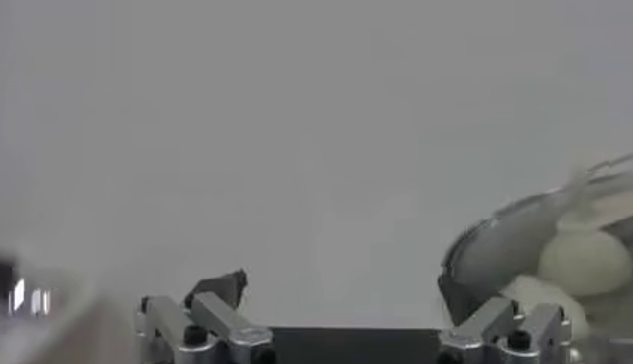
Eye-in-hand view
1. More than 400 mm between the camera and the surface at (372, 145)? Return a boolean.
true
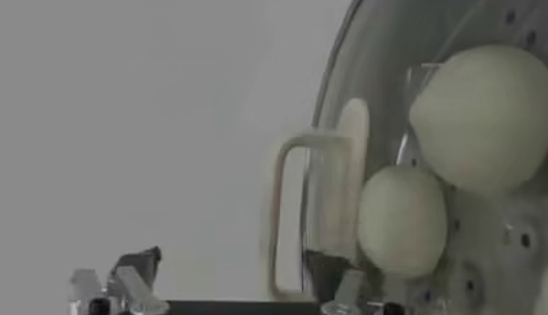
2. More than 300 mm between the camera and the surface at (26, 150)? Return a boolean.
true
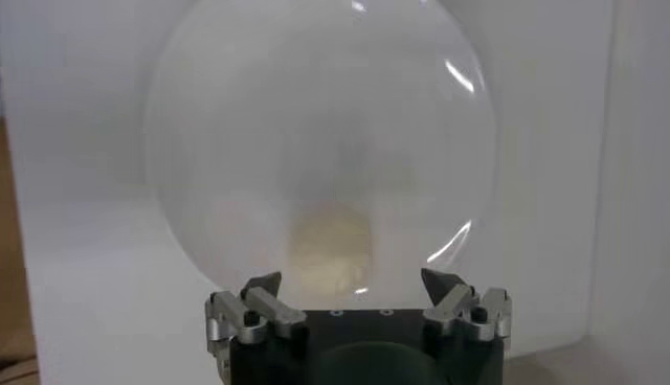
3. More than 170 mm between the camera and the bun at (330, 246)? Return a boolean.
true
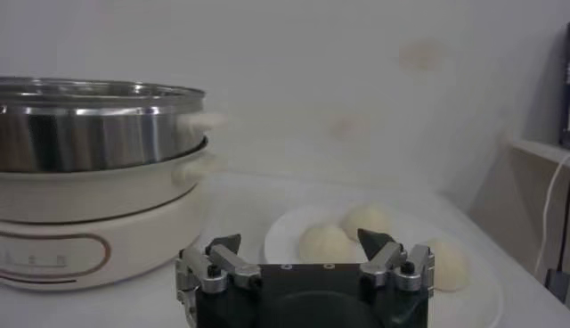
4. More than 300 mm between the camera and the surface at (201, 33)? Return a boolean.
true
